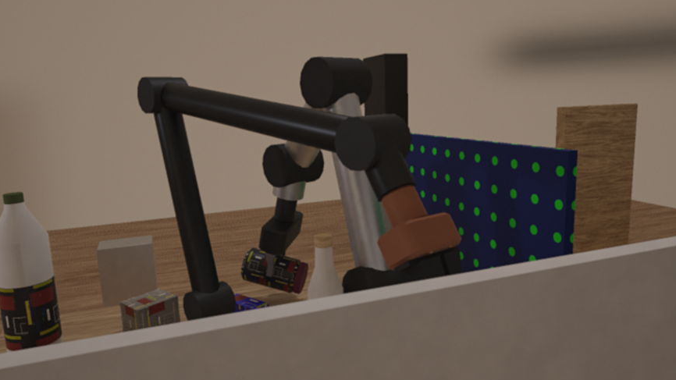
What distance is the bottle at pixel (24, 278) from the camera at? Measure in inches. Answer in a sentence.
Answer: It's roughly 33.6 inches from the lens.
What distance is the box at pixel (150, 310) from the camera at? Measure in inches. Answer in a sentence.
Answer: It's roughly 38.9 inches from the lens.
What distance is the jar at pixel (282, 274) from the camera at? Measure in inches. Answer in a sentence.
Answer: It's roughly 42.7 inches from the lens.
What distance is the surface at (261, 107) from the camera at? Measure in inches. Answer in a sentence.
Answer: It's roughly 27.9 inches from the lens.
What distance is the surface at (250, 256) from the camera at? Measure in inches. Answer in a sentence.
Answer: It's roughly 43.4 inches from the lens.
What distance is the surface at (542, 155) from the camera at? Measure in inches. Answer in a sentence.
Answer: It's roughly 34.5 inches from the lens.
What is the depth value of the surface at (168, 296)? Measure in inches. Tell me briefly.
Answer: 40.5 inches.
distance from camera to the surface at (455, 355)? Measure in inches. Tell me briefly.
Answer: 14.6 inches from the camera.
